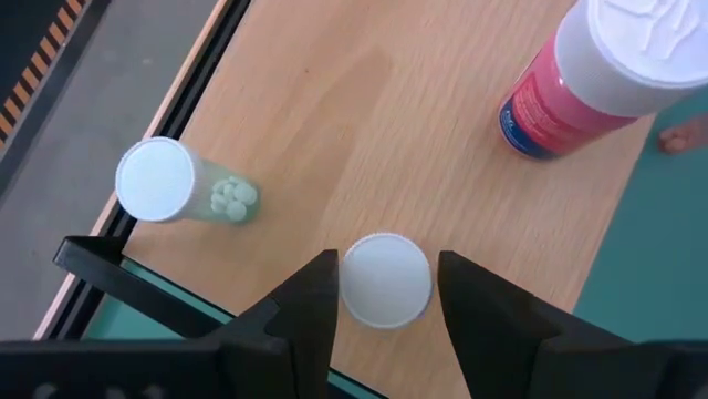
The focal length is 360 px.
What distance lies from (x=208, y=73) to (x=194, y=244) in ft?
0.671

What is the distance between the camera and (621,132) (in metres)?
0.159

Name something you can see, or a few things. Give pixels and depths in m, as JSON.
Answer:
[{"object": "whitish bottle", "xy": [177, 190], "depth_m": 0.111}, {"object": "white-capped bottle", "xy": [385, 280], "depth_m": 0.097}]

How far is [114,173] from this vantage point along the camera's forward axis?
1.251 metres

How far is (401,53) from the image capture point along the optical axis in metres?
0.173

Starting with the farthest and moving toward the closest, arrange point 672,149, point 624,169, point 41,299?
1. point 41,299
2. point 672,149
3. point 624,169

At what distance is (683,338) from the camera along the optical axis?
0.916 feet

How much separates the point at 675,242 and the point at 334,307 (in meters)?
0.327

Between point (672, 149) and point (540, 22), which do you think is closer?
point (540, 22)

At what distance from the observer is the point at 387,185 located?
0.547 feet

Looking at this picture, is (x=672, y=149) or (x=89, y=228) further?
(x=89, y=228)

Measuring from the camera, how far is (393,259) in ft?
0.322

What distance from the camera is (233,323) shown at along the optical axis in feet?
0.208

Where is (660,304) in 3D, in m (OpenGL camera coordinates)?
(0.242, -0.081, -0.283)

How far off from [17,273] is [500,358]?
5.627 feet

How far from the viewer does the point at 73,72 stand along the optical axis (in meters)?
1.303

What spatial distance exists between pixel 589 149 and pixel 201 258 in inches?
7.33

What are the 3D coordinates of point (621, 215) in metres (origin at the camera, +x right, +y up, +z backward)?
(0.218, -0.010, -0.293)
